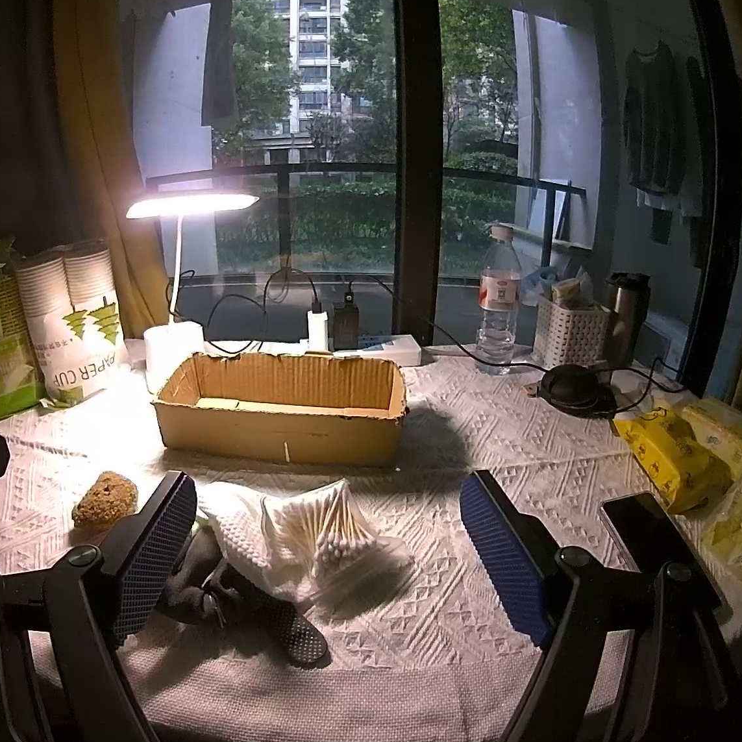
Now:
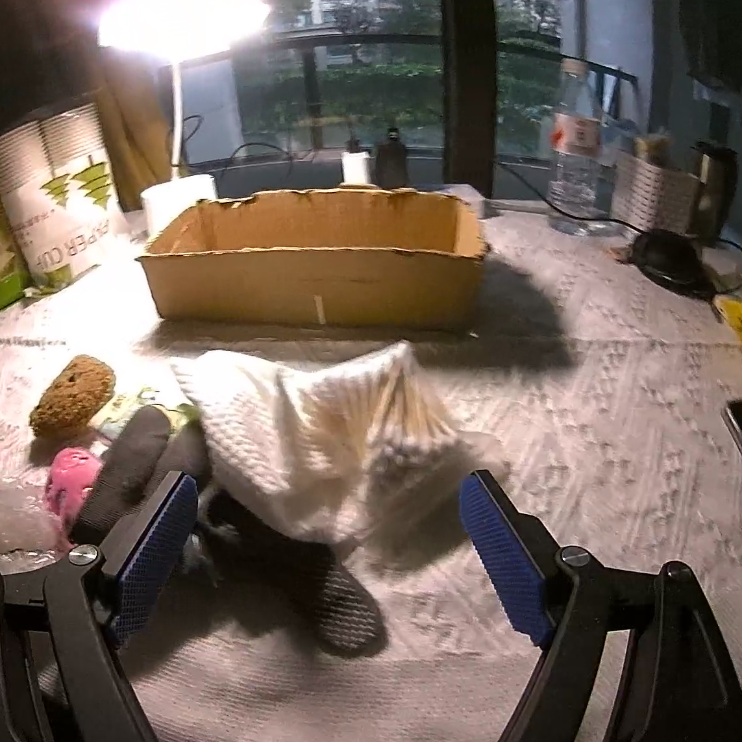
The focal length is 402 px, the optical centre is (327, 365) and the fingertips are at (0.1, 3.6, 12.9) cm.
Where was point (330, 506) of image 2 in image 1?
[294, 581]
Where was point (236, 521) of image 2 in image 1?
[238, 586]
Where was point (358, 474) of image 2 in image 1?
[311, 561]
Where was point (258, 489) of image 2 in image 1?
[252, 567]
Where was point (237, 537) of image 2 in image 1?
[238, 596]
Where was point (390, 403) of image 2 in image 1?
[331, 519]
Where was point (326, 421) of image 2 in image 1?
[291, 530]
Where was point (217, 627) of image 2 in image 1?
[224, 652]
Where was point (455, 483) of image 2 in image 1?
[373, 568]
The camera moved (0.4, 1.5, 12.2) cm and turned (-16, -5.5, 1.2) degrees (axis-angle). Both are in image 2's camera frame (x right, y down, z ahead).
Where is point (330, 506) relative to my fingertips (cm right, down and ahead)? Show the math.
Same point in image 1: (294, 581)
Lens distortion: too large to triangulate
Depth by eye ≈ 17.8 cm
Right of the camera ≈ 0.2 cm
Down from the camera ≈ 6.6 cm
Offset = (right, down, depth) − fingertips = (0.2, 6.6, 17.8) − (0.1, 3.6, 12.9) = (0.1, 3.0, 4.9) cm
If I closed now, would that point be between the fingertips? no
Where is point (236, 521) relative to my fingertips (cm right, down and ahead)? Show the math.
Same point in image 1: (238, 586)
Lens distortion: too large to triangulate
Depth by eye ≈ 15.4 cm
Right of the camera ≈ -3.8 cm
Down from the camera ≈ 6.5 cm
Offset = (right, down, depth) − fingertips = (-3.8, 6.5, 15.4) − (0.1, 3.6, 12.9) = (-3.9, 2.9, 2.5) cm
If I closed now, would that point be between the fingertips? no
